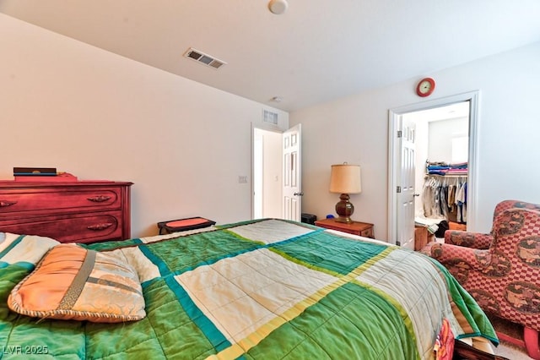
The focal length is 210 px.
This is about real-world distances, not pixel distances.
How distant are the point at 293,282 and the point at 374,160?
268cm

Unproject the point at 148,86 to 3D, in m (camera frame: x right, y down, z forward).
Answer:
(-1.42, -1.09, 2.45)

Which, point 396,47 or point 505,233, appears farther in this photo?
point 396,47

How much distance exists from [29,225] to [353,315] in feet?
7.08

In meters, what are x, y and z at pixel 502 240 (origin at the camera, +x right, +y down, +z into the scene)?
(1.68, 0.44, 1.51)

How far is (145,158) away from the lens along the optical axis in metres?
2.45

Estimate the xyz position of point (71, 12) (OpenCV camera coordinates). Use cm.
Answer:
(-158, -133, 166)

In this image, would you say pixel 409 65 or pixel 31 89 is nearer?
pixel 31 89

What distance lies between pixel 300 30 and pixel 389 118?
1.81 m

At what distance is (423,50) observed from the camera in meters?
2.13

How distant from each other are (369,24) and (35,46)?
9.58ft

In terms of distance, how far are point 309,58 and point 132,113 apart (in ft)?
6.76

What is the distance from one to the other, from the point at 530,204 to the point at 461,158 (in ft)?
9.54

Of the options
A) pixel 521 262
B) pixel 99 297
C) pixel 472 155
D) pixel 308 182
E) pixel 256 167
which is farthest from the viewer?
pixel 256 167

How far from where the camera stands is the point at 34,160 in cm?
185

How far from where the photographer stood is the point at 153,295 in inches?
31.4

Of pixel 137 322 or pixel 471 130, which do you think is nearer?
pixel 137 322

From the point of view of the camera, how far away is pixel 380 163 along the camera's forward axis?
3008 mm

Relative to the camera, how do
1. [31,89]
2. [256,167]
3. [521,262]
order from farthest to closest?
1. [256,167]
2. [31,89]
3. [521,262]

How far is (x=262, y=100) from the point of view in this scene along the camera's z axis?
3.48 m

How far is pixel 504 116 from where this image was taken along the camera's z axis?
84.5 inches

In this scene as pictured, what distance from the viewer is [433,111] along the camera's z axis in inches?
156

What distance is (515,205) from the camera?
6.20ft
